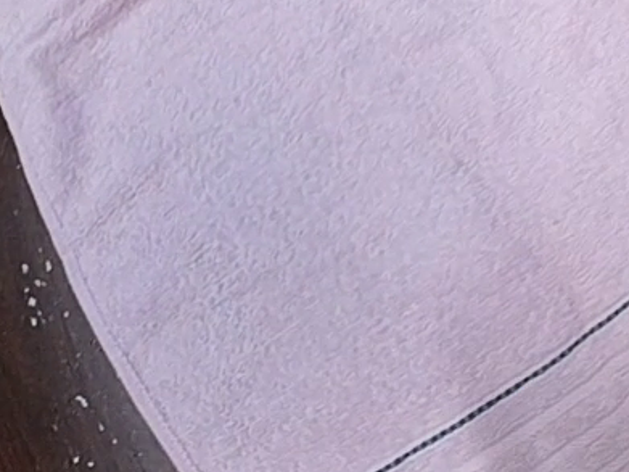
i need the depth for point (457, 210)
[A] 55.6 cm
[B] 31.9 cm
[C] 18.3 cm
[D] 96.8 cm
C
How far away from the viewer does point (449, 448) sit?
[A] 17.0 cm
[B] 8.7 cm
A
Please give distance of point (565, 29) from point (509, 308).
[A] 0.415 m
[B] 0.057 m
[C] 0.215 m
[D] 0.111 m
D
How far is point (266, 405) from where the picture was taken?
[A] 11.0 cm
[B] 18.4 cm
B
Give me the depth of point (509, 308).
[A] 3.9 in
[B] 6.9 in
B
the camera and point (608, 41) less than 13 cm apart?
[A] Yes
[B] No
B
